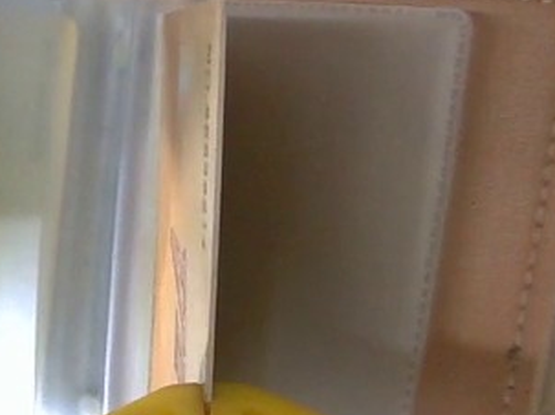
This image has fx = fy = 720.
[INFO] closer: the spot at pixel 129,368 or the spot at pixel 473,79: spot at pixel 473,79
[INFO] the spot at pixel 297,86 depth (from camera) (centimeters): 11.7
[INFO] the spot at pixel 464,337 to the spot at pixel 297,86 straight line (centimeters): 4.6
